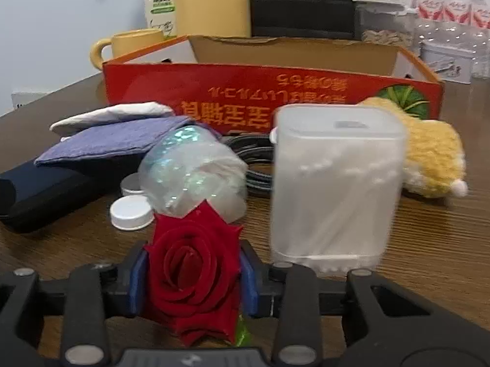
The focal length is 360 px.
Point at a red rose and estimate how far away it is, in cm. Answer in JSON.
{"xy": [192, 274], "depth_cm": 11.7}
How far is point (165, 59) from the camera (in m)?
0.476
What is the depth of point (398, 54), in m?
0.430
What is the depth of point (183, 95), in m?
0.343
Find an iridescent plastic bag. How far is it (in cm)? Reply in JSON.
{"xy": [192, 172], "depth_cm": 19.1}
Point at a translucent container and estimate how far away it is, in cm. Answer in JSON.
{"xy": [333, 182], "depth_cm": 15.6}
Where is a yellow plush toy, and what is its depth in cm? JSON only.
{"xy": [431, 152], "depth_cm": 20.9}
